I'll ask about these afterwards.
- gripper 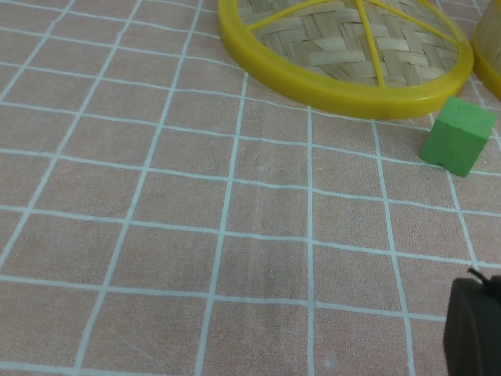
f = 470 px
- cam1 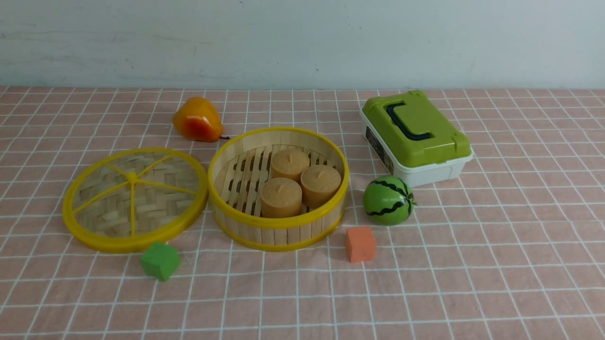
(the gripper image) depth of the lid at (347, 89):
34cm.
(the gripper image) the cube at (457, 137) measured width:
4cm.
